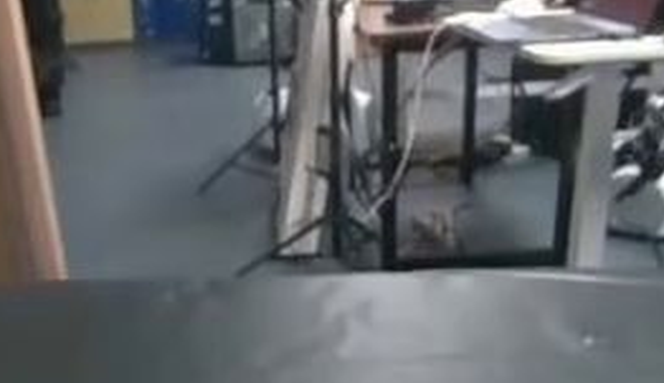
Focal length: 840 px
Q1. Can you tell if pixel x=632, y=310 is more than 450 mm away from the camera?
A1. yes

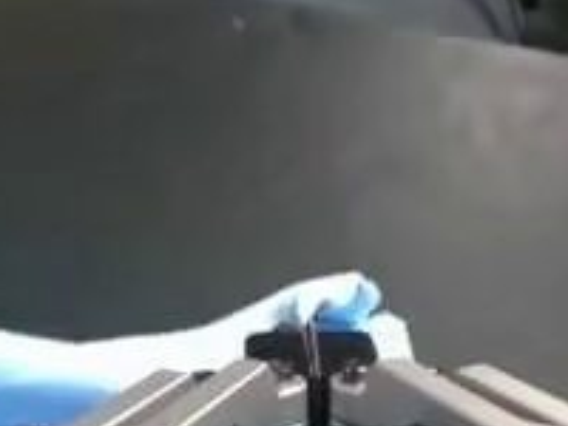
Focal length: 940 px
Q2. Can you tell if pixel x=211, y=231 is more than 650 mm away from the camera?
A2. no

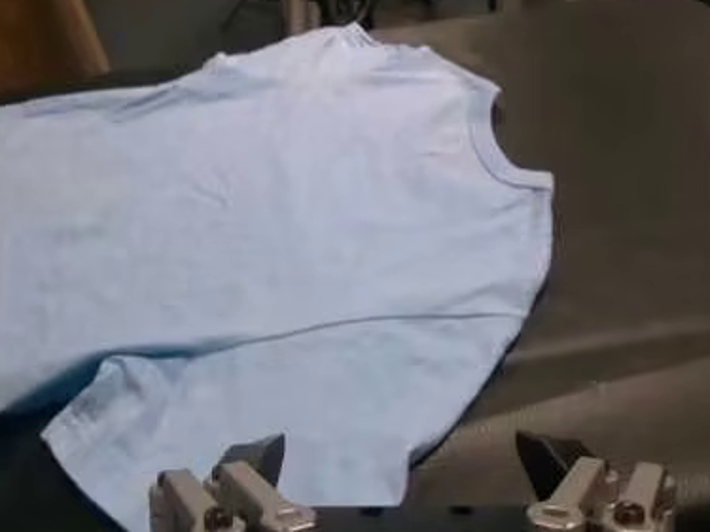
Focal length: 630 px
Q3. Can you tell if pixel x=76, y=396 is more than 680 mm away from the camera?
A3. no

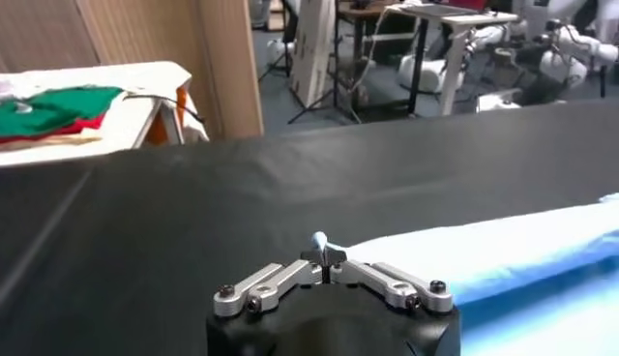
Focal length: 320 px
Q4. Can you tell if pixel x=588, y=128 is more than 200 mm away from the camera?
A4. yes

